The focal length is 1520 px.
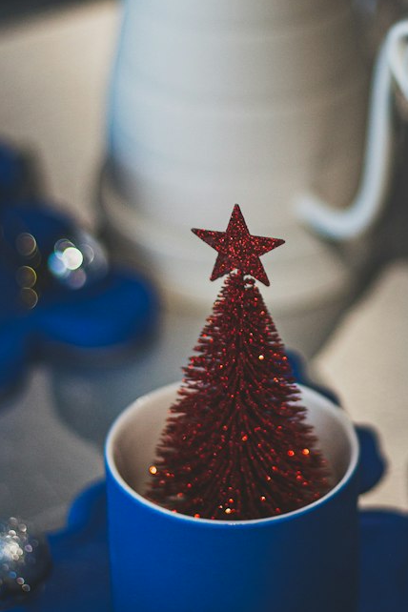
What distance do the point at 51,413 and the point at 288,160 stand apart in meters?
0.14

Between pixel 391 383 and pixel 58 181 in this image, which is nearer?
pixel 391 383

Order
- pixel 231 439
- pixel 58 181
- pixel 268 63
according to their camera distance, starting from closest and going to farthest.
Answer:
1. pixel 231 439
2. pixel 268 63
3. pixel 58 181

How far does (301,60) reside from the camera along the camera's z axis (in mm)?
610

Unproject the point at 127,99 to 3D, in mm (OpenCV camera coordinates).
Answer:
(-33, -87, 643)

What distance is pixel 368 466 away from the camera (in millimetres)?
556

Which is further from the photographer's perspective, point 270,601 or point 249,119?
point 249,119

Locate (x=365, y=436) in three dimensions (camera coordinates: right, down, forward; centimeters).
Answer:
(6, 5, 56)

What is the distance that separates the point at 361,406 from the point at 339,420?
14 cm

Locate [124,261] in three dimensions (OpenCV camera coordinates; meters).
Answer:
(-0.04, -0.02, 0.69)

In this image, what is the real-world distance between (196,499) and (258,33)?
0.22 meters

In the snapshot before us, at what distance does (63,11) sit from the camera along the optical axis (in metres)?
0.89

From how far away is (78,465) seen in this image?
0.59 m

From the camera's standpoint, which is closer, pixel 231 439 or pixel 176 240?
pixel 231 439

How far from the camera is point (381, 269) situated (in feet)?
2.24

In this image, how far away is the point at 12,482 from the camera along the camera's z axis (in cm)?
58

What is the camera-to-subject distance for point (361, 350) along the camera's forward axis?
25.2 inches

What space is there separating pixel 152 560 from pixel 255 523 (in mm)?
38

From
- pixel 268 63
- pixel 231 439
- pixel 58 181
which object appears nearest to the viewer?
pixel 231 439

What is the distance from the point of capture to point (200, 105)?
2.02 feet

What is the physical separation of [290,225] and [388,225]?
0.09 metres

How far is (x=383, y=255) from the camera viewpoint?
2.27 ft

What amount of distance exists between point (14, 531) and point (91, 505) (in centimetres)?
4
